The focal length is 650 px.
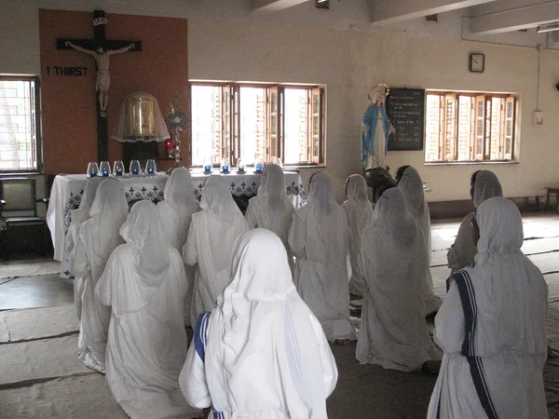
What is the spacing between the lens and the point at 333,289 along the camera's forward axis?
5.48 m

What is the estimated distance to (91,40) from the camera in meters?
8.91

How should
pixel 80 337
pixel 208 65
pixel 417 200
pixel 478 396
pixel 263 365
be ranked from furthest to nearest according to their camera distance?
pixel 208 65
pixel 417 200
pixel 80 337
pixel 478 396
pixel 263 365

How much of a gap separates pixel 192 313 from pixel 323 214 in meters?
1.39

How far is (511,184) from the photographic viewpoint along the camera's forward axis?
13.0 meters

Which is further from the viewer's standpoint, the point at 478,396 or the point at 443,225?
the point at 443,225

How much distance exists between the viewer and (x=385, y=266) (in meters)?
4.70

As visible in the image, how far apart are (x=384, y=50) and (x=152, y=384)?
867 cm

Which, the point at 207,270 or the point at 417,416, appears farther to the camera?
the point at 207,270

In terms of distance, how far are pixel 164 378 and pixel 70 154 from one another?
19.0ft

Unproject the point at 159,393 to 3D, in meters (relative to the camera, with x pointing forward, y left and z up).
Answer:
(3.97, 0.73, -1.12)

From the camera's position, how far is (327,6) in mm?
10703

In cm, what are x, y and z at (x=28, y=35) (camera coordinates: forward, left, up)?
(867, 335, 232)

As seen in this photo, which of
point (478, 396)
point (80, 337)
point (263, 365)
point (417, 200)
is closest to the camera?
point (263, 365)

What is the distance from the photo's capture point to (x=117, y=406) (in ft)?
13.3

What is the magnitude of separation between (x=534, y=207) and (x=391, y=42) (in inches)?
190

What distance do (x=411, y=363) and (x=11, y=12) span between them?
6988 mm

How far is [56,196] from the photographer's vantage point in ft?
24.9

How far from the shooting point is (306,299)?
5461 mm

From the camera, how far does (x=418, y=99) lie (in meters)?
11.7

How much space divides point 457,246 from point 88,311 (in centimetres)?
286

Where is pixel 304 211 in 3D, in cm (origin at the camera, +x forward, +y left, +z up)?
(539, -20, -2)

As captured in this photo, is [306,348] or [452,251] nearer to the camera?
[306,348]
